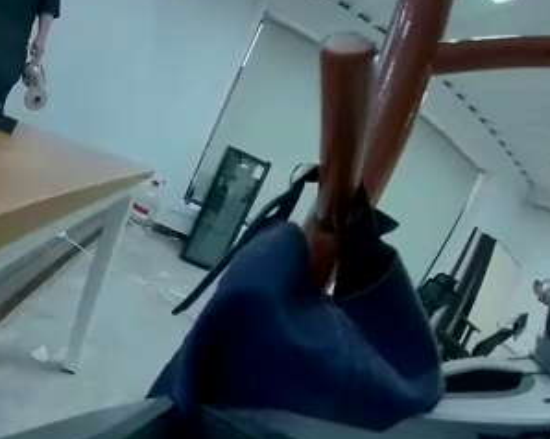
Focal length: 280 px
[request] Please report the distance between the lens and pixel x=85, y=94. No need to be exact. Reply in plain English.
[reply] About 2.3m.
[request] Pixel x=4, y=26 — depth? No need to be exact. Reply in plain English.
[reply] Depth: 0.9m.
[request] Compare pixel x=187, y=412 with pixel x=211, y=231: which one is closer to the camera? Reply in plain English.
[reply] Pixel x=187, y=412 is in front.
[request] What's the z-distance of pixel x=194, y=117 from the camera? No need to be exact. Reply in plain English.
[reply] Around 2.6m.
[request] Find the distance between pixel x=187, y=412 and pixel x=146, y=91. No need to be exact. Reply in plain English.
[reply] Looks like 3.0m.
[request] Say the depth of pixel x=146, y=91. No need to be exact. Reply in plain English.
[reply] Close to 2.4m.
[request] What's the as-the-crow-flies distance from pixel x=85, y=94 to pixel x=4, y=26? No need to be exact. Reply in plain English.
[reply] I get 1.4m.
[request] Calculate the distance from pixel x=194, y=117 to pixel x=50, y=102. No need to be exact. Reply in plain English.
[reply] 1.5m
